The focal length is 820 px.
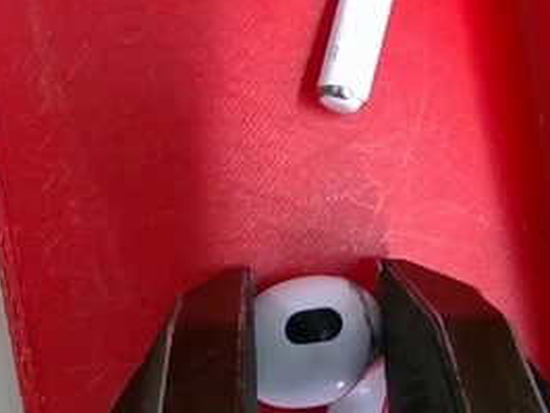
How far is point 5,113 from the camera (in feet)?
0.354

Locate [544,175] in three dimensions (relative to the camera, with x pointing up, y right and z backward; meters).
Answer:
(0.004, 0.038, -0.115)

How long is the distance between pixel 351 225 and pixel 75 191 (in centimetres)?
3.7

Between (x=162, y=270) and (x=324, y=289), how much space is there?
24 millimetres

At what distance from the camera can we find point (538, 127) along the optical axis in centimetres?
11.5

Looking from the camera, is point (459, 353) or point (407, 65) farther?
point (407, 65)

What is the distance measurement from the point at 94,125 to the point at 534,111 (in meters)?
0.061

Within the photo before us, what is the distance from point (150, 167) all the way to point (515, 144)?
0.050 meters

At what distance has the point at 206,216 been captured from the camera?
10.9cm

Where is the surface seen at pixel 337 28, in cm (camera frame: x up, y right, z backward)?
(2.3, 0.8, -10.8)

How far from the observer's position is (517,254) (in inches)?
4.48

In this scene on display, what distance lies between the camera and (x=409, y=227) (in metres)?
0.112

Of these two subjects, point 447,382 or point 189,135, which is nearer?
point 447,382

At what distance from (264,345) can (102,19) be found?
0.049 metres

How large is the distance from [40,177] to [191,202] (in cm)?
2.0

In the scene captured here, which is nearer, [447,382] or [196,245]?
[447,382]

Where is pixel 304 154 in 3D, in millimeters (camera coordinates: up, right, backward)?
(7, 4, -110)

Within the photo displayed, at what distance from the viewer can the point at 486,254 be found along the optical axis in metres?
0.113

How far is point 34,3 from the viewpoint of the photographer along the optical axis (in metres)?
0.108

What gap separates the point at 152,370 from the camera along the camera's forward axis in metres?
0.072

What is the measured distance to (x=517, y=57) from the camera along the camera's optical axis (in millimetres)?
115
